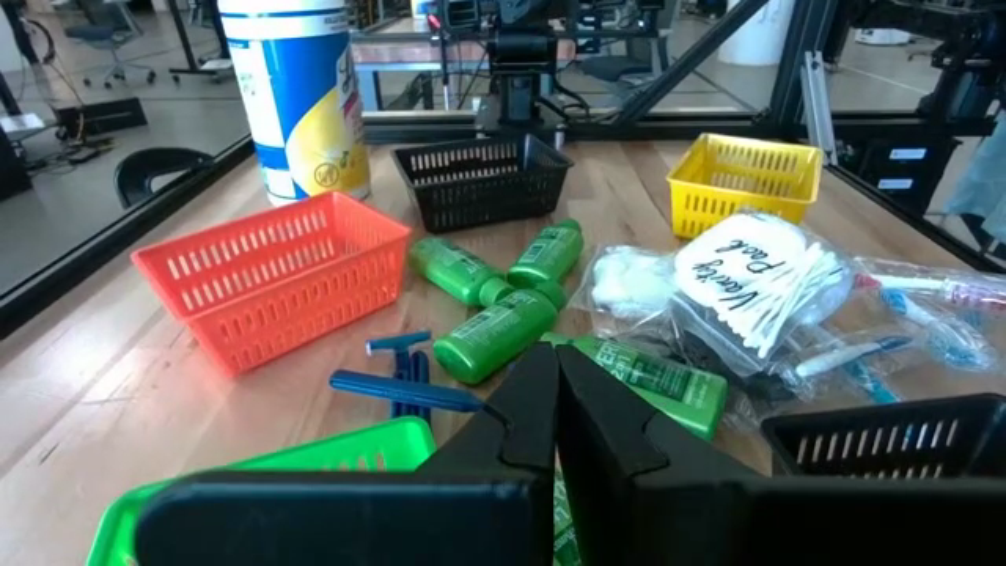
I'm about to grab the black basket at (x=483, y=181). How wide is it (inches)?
5.7
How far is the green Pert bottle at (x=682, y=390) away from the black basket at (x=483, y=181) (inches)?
10.7
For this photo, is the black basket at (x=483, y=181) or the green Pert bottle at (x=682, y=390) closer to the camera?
green Pert bottle
